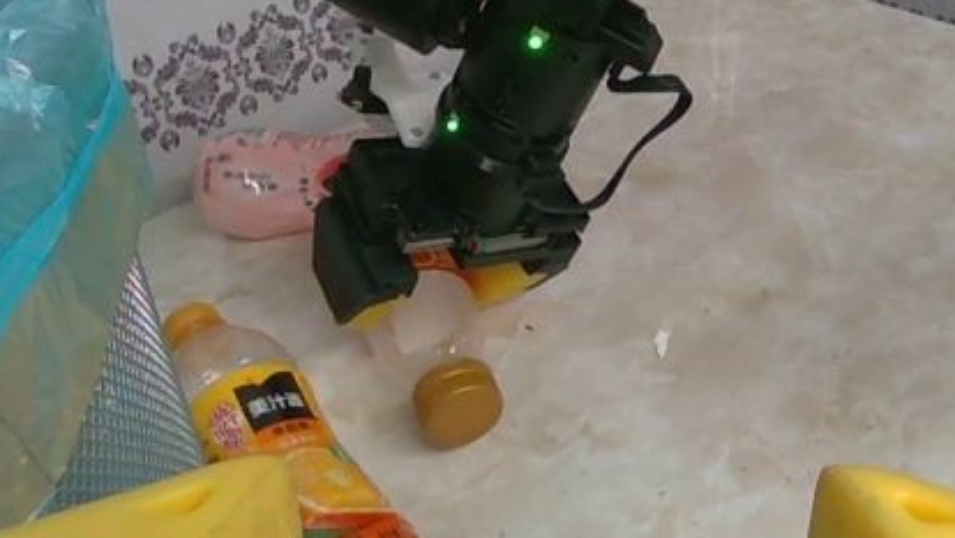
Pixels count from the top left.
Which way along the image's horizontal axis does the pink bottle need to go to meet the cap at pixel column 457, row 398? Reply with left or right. Right
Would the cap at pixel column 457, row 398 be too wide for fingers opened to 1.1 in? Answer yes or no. Yes
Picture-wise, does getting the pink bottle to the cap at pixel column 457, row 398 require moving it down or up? Down
